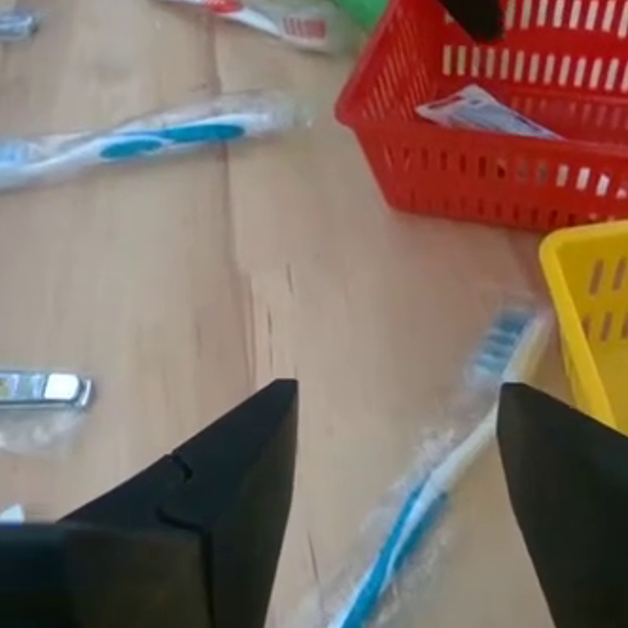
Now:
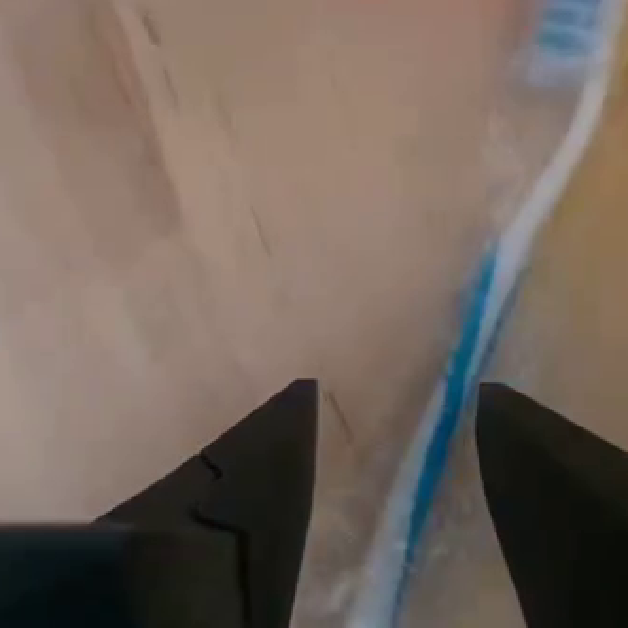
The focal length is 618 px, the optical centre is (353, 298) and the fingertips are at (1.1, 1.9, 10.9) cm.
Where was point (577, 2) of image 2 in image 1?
[501, 344]
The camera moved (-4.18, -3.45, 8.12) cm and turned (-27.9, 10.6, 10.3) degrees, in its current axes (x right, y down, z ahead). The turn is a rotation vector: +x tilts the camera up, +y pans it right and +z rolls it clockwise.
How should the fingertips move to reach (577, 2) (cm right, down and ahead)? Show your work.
In image 1: (501, 344)
Lens distortion: small
Corrected for the turn = (501, 344) rotated by (27.9, -10.6, -10.3) degrees = (368, 12)
Parallax in x = 368 - 577 = -209 px
Pixels from centre = 368 - 353 = 15 px
Depth = (focal length × move right - pixels from centre × move ahead) / parallax = (618 × (-4.18) - 15 × 8.12) / (-209) = (-2583.24 - 121.8) / (-209) = -2705.04 / (-209) = 12.9 cm
Right of the camera = (x - centre x) × depth / focal length = (577 - 353) × 12.9 / 618 = 4.7 cm
Down from the camera = (y - centre y) × depth / focal length = (2 - 298) × 12.9 / 618 = -6.2 cm
Offset = (right, down, depth) - fingertips = (4.7, -6.2, 12.9) - (1.1, 1.9, 10.9) = (3.6, -8.1, 2.0) cm
Between the fingers? no
